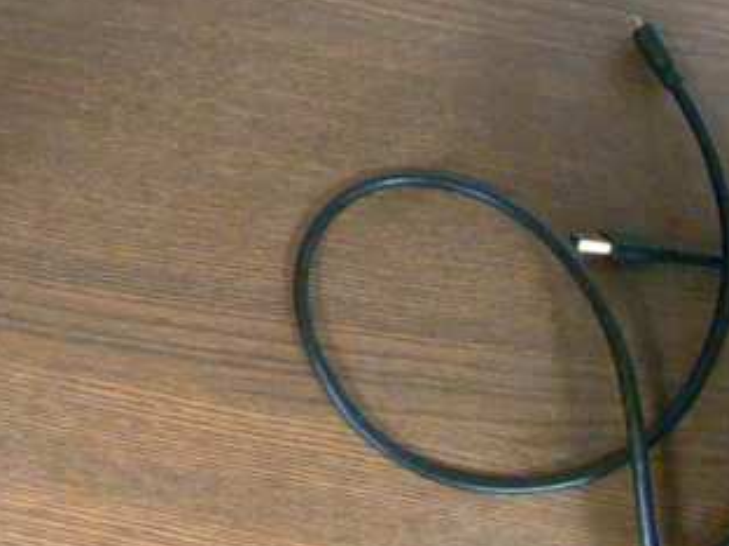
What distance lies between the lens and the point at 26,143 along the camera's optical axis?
30.5 centimetres

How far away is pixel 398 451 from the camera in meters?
0.285

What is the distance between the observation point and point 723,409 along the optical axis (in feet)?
1.008

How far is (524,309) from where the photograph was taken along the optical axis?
12.18 inches

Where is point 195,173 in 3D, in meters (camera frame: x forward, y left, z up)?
(0.310, 0.070, 0.041)

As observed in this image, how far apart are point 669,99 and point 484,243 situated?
4.10 inches

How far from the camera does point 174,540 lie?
0.266 meters

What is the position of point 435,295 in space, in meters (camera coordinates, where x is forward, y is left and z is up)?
(0.307, -0.027, -0.009)

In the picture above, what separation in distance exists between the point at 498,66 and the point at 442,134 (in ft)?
0.133

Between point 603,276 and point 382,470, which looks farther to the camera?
point 603,276

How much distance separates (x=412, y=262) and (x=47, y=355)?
148mm

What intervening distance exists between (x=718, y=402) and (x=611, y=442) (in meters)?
0.045

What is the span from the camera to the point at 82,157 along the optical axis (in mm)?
306

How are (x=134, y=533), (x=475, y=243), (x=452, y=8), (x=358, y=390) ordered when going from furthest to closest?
1. (x=452, y=8)
2. (x=475, y=243)
3. (x=358, y=390)
4. (x=134, y=533)

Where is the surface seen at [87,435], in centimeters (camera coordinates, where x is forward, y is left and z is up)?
(27.3, 10.5, -6.1)

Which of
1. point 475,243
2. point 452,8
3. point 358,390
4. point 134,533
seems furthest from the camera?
point 452,8

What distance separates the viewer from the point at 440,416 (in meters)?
0.293

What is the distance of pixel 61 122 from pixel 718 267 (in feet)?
0.899

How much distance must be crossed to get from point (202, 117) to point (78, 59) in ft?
0.200

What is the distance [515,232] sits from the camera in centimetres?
31.9

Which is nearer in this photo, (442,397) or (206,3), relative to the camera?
(442,397)

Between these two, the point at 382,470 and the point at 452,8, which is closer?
the point at 382,470

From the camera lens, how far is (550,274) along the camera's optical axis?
315 millimetres
